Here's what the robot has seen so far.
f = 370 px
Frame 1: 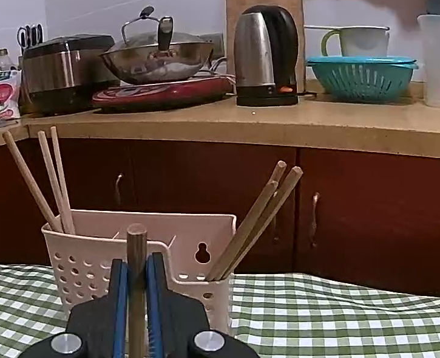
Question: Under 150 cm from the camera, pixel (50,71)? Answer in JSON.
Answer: {"estimate": true}

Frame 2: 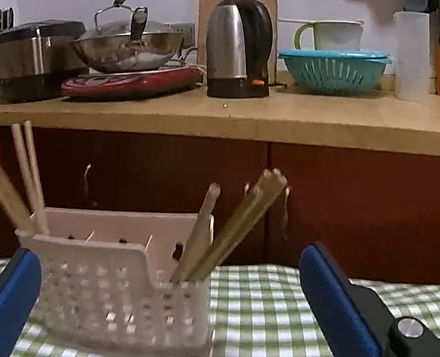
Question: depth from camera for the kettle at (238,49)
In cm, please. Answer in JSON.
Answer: {"estimate_cm": 79.2}

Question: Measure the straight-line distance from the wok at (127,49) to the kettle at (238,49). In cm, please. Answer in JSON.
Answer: {"estimate_cm": 28.6}

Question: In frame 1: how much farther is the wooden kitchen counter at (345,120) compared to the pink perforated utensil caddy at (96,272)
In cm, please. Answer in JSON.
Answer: {"estimate_cm": 27.1}

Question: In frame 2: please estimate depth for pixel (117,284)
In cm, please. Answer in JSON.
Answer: {"estimate_cm": 31.6}

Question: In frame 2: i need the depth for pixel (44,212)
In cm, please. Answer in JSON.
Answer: {"estimate_cm": 36.2}

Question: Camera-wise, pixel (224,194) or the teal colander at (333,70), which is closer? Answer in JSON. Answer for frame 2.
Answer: {"estimate": "pixel (224,194)"}

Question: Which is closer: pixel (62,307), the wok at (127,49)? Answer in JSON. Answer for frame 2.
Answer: {"estimate": "pixel (62,307)"}

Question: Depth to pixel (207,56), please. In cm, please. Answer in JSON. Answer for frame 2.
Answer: {"estimate_cm": 84.8}

